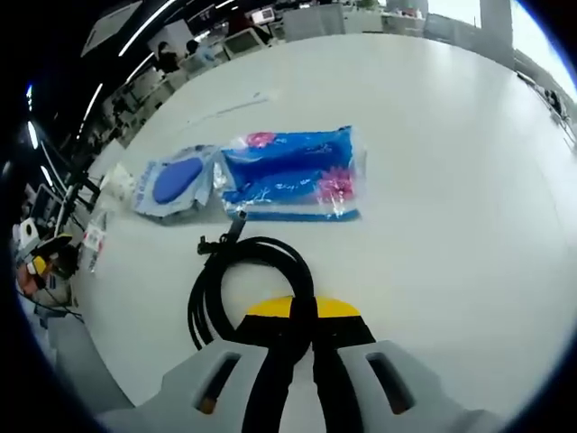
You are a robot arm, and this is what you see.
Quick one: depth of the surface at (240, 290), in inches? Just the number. 5.6
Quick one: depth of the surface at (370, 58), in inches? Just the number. 12.4
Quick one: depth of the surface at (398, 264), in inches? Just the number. 4.8
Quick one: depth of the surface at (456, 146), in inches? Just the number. 6.1
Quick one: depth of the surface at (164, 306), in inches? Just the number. 5.9
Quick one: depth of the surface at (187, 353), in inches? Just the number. 4.7
